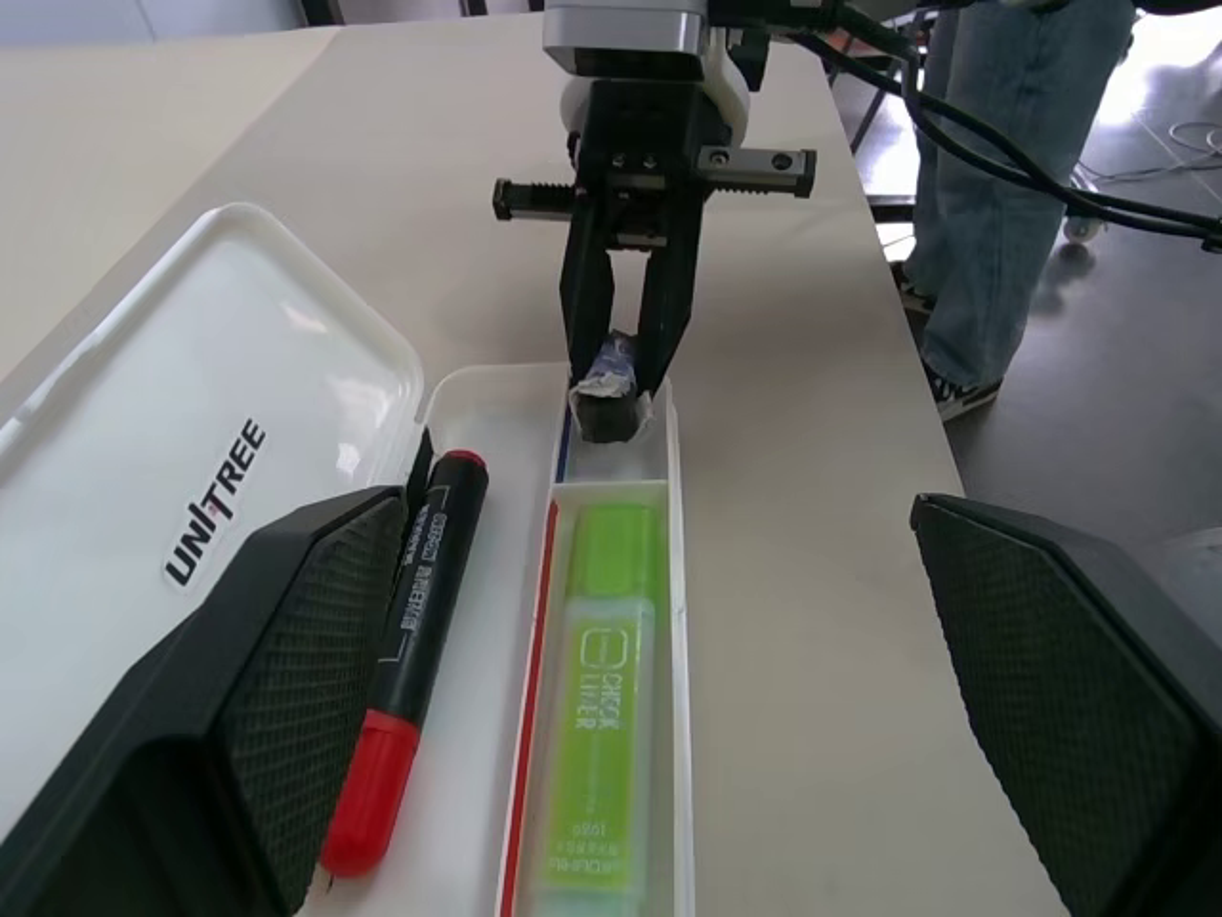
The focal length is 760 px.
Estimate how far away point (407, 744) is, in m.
0.205
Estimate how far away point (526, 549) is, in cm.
25.6
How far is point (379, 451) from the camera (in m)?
0.253
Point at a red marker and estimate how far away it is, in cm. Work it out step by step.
Pixel: (411, 661)
Endpoints: (348, 877), (465, 452)
Size in pixels = √((465 − 348)² + (877 − 452)²) = 441 px
Actual size ≈ 13.7 cm
Distance from the camera = focal length × actual size / size in pixels = 760 × 13.7 / 441 = 23.6 cm
